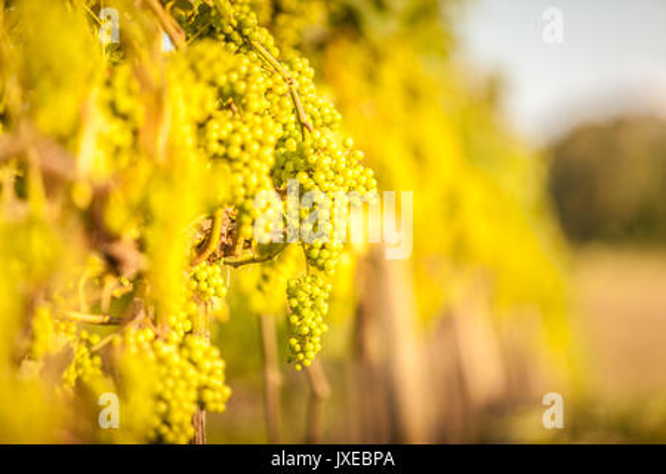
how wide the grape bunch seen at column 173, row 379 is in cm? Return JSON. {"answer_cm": 9.4}
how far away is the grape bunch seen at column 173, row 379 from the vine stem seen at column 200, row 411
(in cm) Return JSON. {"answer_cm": 13.9}
